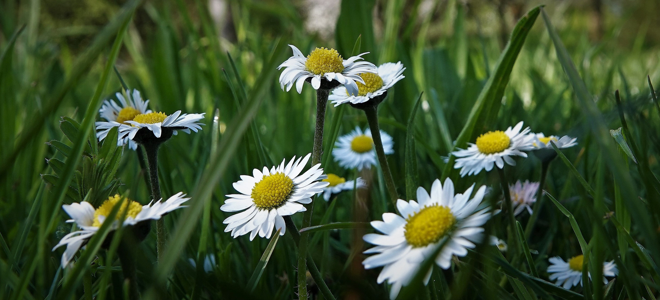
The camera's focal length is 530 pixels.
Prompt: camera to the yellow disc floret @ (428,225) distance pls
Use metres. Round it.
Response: 0.08m

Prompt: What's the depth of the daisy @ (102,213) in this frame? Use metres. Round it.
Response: 0.09m

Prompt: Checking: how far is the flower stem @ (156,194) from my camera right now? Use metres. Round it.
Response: 0.10m

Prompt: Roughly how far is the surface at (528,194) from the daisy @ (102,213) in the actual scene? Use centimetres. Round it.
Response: 11cm

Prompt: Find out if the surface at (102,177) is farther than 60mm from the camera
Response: Yes

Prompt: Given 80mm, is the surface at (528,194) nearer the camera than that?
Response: No

